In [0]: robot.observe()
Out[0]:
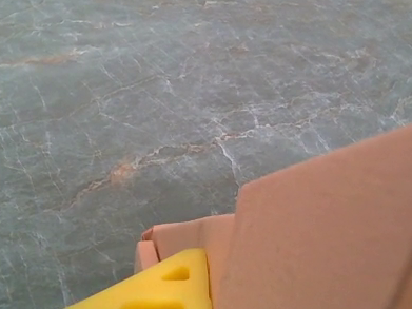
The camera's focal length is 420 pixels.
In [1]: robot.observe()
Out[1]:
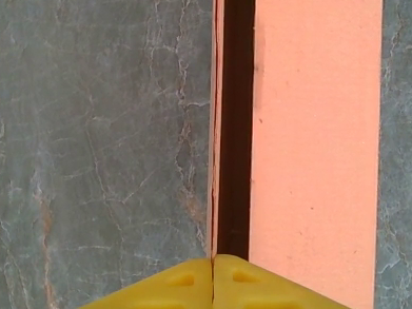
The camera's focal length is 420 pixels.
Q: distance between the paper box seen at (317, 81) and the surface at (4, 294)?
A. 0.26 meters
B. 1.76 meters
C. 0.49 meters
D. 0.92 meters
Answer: A. 0.26 meters
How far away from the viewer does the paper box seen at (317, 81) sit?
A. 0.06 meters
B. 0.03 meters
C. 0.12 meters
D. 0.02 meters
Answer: C. 0.12 meters
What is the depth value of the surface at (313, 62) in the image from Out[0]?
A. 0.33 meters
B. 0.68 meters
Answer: A. 0.33 meters
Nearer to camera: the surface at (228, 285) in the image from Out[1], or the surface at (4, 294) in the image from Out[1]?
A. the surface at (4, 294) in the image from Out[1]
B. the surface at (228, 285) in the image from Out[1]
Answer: B. the surface at (228, 285) in the image from Out[1]
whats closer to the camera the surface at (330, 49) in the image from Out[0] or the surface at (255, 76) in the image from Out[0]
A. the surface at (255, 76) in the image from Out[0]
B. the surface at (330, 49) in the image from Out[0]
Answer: A. the surface at (255, 76) in the image from Out[0]
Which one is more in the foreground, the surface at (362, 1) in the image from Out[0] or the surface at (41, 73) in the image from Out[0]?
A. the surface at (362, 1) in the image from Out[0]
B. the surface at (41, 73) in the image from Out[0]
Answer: B. the surface at (41, 73) in the image from Out[0]
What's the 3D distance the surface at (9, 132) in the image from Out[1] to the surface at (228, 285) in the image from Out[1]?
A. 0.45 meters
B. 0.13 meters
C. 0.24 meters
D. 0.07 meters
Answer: C. 0.24 meters
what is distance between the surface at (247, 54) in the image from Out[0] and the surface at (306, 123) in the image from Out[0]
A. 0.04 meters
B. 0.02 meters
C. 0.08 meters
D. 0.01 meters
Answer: C. 0.08 meters
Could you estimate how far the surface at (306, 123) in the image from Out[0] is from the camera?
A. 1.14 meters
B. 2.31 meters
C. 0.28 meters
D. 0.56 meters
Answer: C. 0.28 meters
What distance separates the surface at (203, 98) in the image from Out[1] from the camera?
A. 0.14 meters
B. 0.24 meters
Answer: B. 0.24 meters
